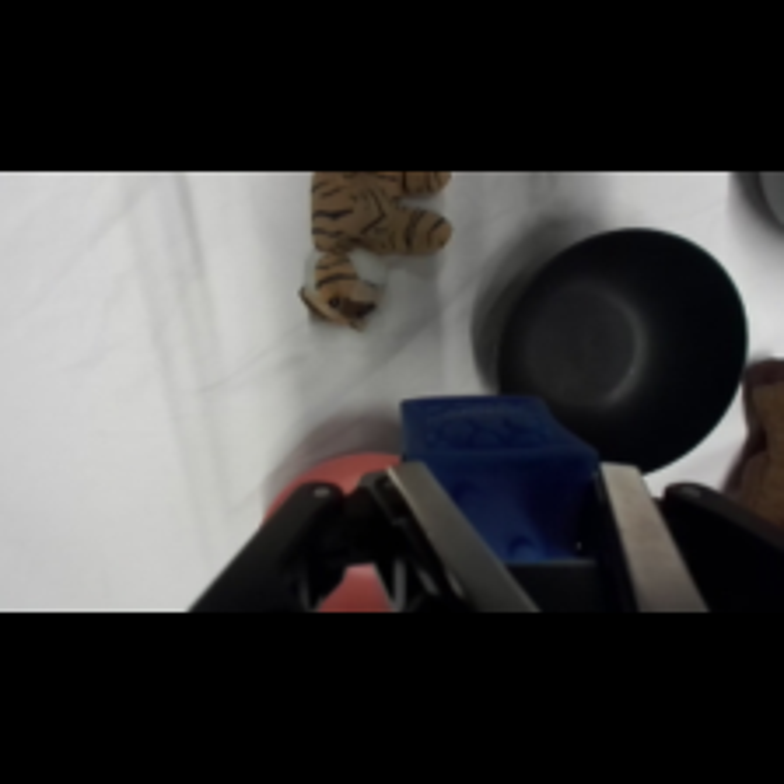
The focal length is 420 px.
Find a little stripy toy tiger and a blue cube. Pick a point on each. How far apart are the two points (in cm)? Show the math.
Little stripy toy tiger: at (372, 236), depth ≈ 29.8 cm
Blue cube: at (498, 470), depth ≈ 11.9 cm
Gap across the image ≈ 14.1 cm
Depth gap = 29.8 − 11.9 = 17.9 cm
Straight-line distance = √(gap across the image² + depth gap²) = √(14.1² + 17.9²) = 22.8 cm
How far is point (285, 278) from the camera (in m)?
0.33
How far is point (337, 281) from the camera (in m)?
0.28
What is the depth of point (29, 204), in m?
0.31
